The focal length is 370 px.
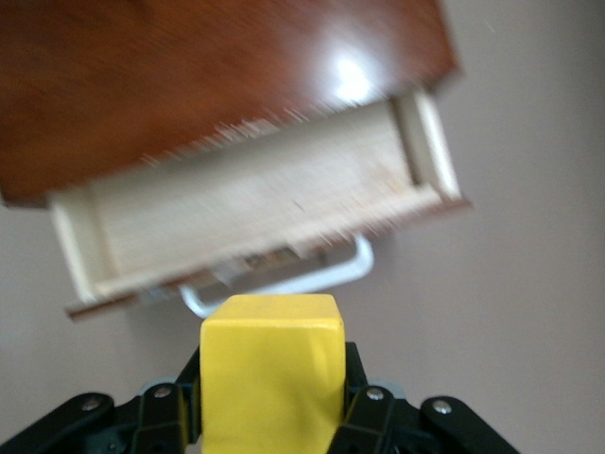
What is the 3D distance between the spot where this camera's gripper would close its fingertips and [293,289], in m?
0.160

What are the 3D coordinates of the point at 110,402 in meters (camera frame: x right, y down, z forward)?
(-0.059, 0.053, 0.110)

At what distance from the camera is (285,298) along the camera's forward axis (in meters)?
0.165

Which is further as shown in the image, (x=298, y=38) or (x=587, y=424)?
(x=587, y=424)

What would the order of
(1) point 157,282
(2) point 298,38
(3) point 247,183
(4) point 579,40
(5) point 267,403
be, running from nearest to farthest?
(5) point 267,403
(2) point 298,38
(1) point 157,282
(3) point 247,183
(4) point 579,40

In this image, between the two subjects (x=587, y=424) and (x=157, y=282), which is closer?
(x=157, y=282)

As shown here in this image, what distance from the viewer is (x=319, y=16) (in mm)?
259

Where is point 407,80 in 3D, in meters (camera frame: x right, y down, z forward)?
(0.074, -0.106, 0.262)

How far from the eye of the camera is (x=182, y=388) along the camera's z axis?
123mm

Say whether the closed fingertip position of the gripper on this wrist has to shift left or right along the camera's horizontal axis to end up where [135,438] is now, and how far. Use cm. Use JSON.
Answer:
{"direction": "left", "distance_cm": 3.1}

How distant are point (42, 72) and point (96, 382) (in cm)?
38.6

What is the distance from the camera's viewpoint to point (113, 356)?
1.546 ft

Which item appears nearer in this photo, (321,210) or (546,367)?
(321,210)

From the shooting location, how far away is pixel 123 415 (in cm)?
10.9

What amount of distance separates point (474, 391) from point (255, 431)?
44.3cm

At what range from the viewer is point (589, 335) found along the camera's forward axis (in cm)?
47.1

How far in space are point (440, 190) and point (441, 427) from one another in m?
0.242

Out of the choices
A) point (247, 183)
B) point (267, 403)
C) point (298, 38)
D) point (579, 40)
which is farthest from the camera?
point (579, 40)

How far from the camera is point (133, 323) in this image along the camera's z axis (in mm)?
470

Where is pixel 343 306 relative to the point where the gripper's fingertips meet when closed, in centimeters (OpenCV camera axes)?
(6.0, 4.1, 30.6)

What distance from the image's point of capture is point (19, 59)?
0.857ft

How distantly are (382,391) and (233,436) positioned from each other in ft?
0.179

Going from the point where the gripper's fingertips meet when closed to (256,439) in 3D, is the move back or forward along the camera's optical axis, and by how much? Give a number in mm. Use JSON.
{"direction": "back", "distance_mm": 37}

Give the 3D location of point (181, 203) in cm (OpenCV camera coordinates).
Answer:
(-12.0, -2.4, 35.4)

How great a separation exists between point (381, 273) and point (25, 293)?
0.460 meters

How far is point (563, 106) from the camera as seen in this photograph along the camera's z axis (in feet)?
1.532

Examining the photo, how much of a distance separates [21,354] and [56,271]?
0.117 m
